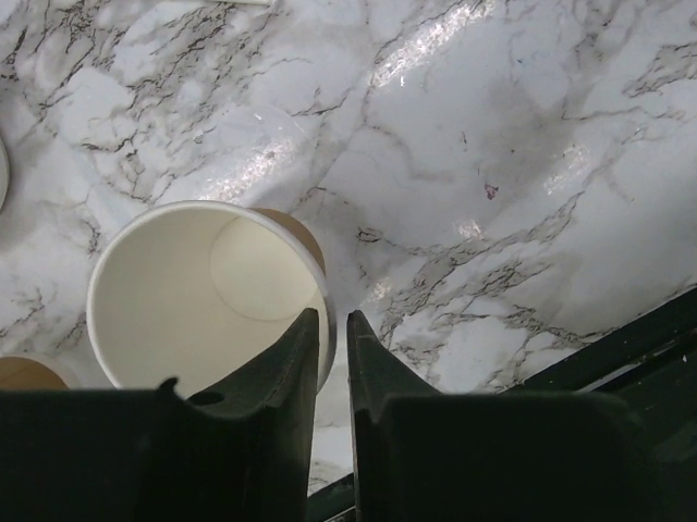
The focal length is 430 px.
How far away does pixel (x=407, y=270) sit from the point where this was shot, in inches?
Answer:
About 9.3 inches.
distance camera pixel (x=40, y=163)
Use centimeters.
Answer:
About 22.6 centimeters.
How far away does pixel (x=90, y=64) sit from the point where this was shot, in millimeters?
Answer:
About 214 millimeters.
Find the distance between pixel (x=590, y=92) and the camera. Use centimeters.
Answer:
About 21.2 centimeters.
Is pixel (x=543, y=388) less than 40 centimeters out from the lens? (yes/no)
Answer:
Yes.
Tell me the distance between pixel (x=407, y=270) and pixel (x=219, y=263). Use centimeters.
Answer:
About 10.2 centimeters.
